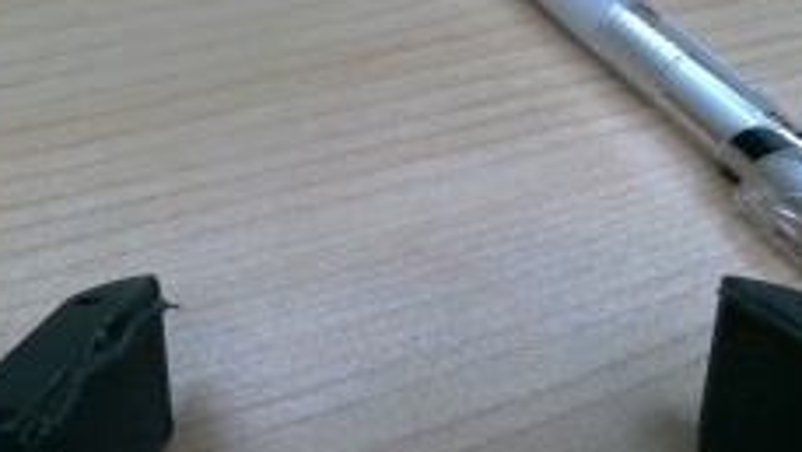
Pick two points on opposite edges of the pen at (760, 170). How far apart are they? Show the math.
Actual size ≈ 1.3 cm
Endpoints: (737, 199), (795, 128)
Size in the image = √((795 − 737)² + (199 − 128)²) = 92 px
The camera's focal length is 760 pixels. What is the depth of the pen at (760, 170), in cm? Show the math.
Distance from the camera = focal length × actual size ÷ size in the image = 760 × 1.3 ÷ 92 = 10.7 cm
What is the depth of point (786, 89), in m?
0.136
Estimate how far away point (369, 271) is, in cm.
11.8
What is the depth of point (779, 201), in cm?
11.7
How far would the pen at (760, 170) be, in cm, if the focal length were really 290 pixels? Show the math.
Distance from the camera = focal length × actual size ÷ size in the image = 290 × 1.3 ÷ 92 = 4.1 cm
